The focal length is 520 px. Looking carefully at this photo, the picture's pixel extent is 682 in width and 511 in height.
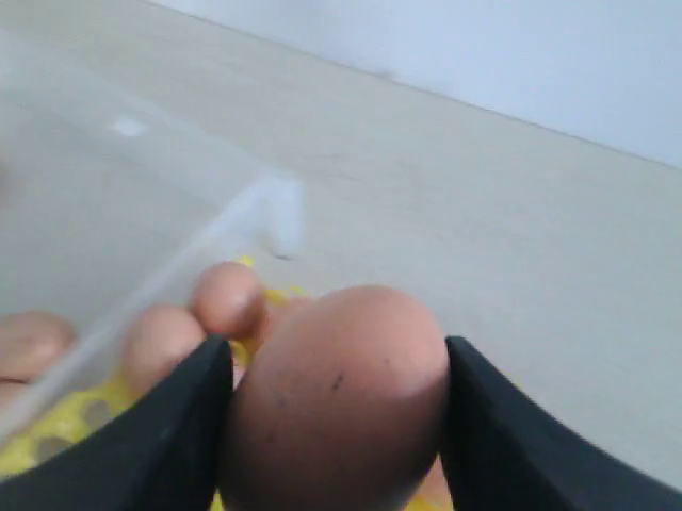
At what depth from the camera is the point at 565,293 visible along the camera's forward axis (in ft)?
1.206

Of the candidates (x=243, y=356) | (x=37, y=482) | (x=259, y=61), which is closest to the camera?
(x=37, y=482)

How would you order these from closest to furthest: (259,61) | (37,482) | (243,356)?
1. (37,482)
2. (243,356)
3. (259,61)

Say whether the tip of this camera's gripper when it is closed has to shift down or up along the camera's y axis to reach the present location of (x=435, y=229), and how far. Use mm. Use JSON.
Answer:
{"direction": "up", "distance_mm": 35}

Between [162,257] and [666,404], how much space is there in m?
0.340

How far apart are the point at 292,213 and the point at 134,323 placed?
122mm

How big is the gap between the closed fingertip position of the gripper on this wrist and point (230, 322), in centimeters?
17.8

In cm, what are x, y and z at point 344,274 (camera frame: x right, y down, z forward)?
(0.4, 2.9, 37.4)

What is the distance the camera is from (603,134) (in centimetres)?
45.4

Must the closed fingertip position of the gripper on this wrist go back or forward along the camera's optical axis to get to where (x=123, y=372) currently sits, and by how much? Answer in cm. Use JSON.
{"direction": "forward", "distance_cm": 15.0}

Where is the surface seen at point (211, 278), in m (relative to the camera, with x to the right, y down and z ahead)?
(-0.070, 0.025, 0.290)

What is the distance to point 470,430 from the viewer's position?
0.309 ft

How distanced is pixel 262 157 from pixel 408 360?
377mm

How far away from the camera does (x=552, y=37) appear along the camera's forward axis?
1.353 ft

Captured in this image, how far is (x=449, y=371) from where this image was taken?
103mm

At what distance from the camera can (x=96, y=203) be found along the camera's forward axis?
0.410 metres

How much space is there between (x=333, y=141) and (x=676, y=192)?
0.285 m

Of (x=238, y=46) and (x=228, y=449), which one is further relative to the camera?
(x=238, y=46)

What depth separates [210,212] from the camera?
0.407 metres

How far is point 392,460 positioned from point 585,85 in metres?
0.422

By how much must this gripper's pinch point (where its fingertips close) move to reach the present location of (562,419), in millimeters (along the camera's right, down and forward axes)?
(131, 78, 191)

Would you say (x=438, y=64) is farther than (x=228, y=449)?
Yes

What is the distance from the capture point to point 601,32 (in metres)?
0.393

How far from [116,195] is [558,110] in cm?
37.5

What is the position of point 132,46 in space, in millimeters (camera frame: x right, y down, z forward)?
(-216, -196, 554)

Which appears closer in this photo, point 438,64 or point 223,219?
point 223,219

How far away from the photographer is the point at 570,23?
1.306ft
